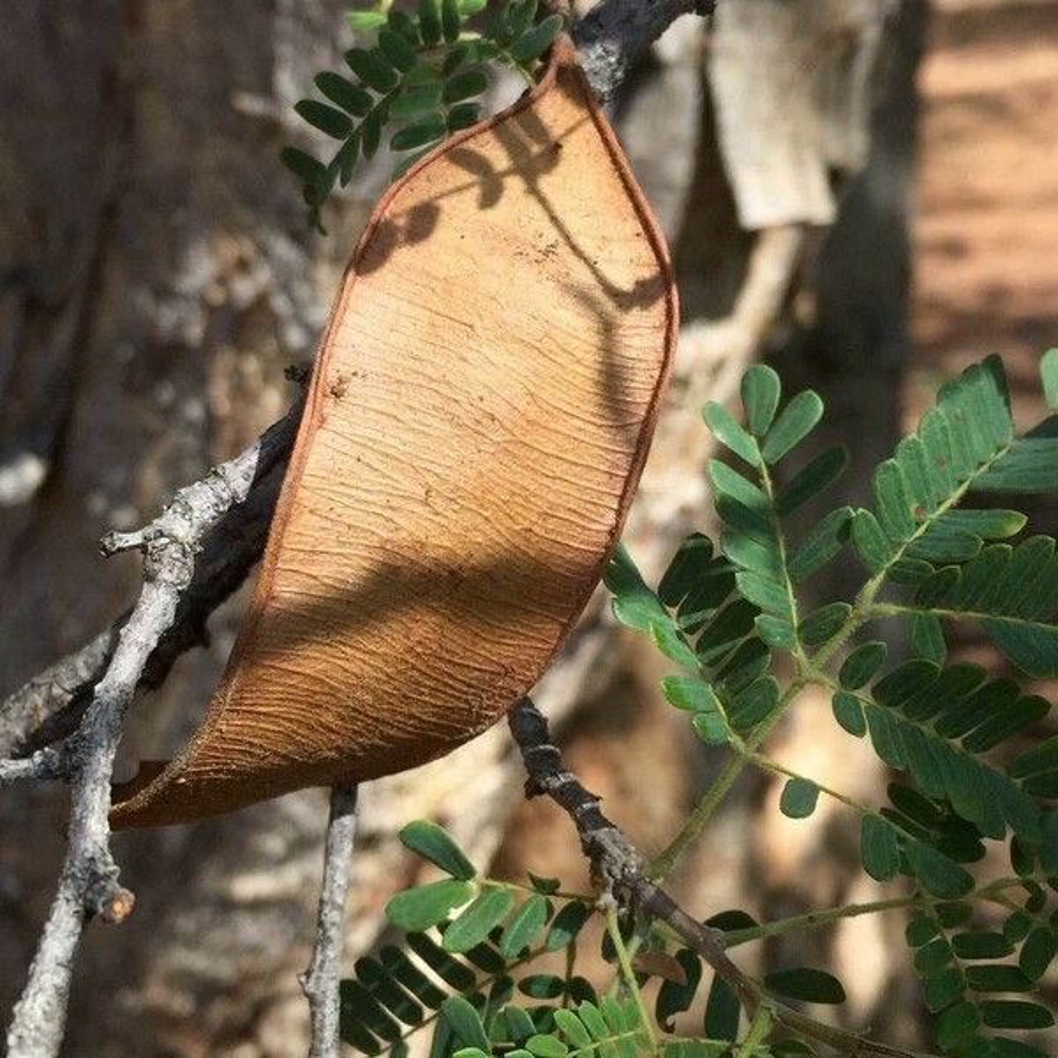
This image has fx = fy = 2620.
Q: Quick one: depth of the bare twig @ [614, 847]?
1: 29.5 cm 2: 20.8 cm
A: 1: 29.5 cm
Q: I need to know if the spot at [501, 531] is closer than 70 cm to the camera.
1: No 2: Yes
A: 2: Yes
Q: What distance separates the gray branch @ [330, 924] from the camera?
1: 30.1 cm 2: 15.4 cm
A: 1: 30.1 cm
Q: The spot at [514, 212] and the bare twig @ [614, 847]: distance?
1: 4.6 cm 2: 7.2 cm
A: 2: 7.2 cm
Q: How far does the camera sit from the hanging pod @ [445, 462]?
1: 45.0 cm 2: 27.6 cm
A: 2: 27.6 cm
Q: If I drew a straight line from the hanging pod @ [445, 462] to the green compound leaf @ [954, 739], how long would it be?
1: 7.1 cm 2: 23.3 cm 3: 15.7 cm 4: 10.5 cm
A: 1: 7.1 cm
Q: the depth at the green compound leaf @ [954, 739]?
1: 87.3 cm 2: 30.2 cm 3: 51.4 cm 4: 148.2 cm
A: 2: 30.2 cm
